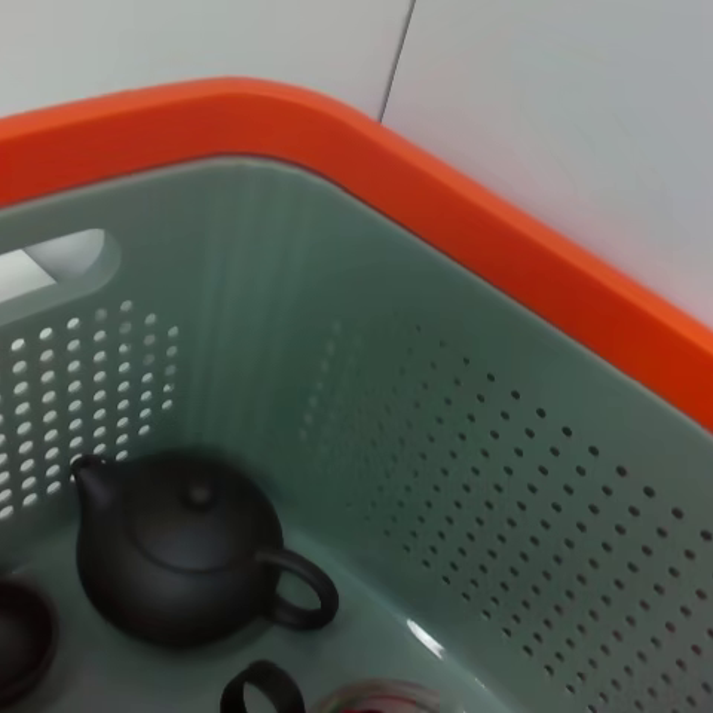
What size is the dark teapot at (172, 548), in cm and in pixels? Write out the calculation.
True span ≈ 7.9 cm
Endpoints: (78, 554), (283, 542)
Span in the image = √((283 − 78)² + (554 − 542)²) = 205 px
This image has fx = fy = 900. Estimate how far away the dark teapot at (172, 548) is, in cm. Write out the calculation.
Distance = focal length × true span / span in the image = 900 × 7.9 / 205 = 34.7 cm
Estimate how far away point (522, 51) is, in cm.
27.4
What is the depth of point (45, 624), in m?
0.34
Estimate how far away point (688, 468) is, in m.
0.27
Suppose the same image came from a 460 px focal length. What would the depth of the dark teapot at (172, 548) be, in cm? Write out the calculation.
Distance = focal length × true span / span in the image = 460 × 7.9 / 205 = 17.7 cm
